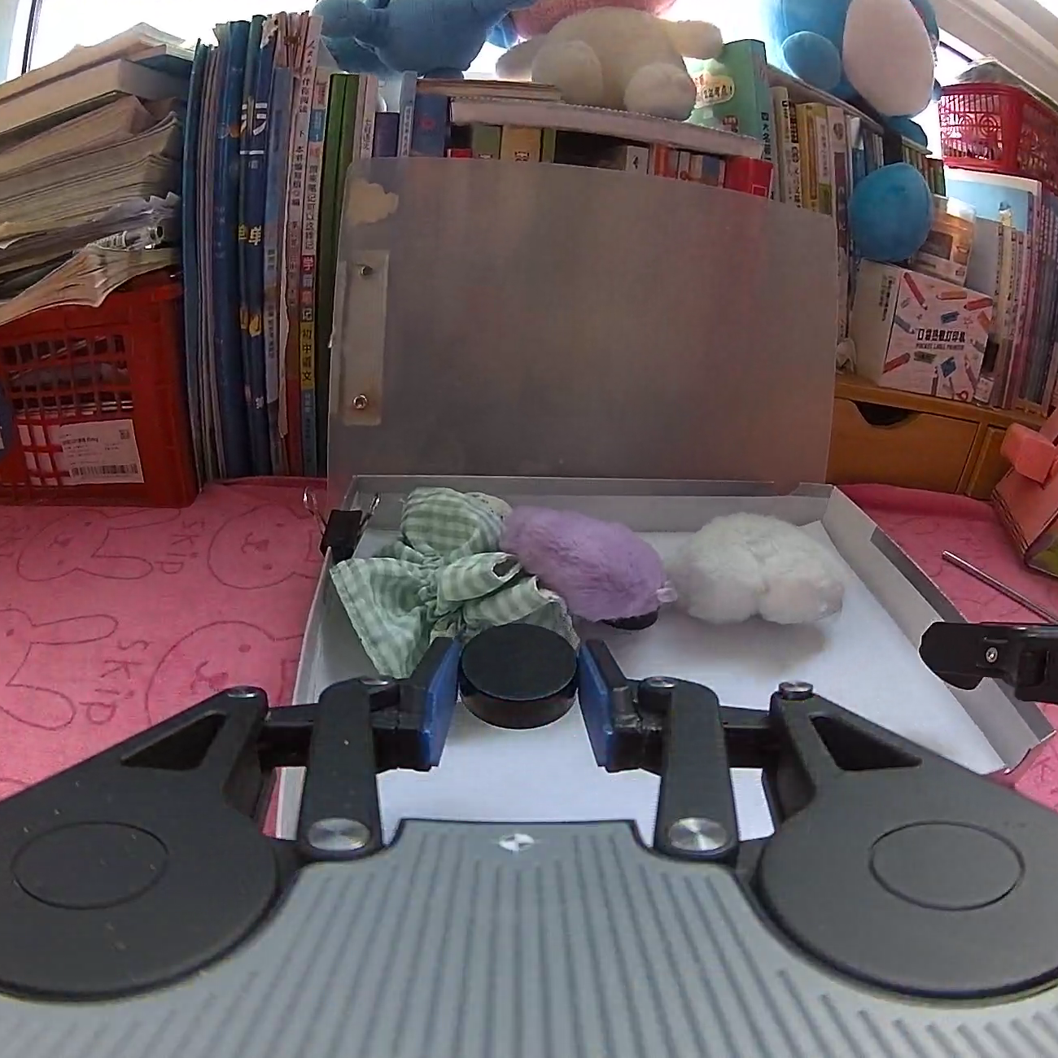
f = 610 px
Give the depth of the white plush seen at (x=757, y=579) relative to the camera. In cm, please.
Estimated at 26.1 centimetres.
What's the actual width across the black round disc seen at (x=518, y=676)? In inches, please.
About 1.0 inches.
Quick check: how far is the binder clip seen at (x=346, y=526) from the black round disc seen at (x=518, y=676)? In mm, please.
161 millimetres or so.
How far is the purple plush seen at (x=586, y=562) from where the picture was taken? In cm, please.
Estimated at 22.4 centimetres.
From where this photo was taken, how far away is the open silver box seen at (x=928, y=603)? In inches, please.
It's 10.5 inches away.
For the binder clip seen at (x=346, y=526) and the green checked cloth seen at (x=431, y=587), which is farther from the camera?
The binder clip, by depth.
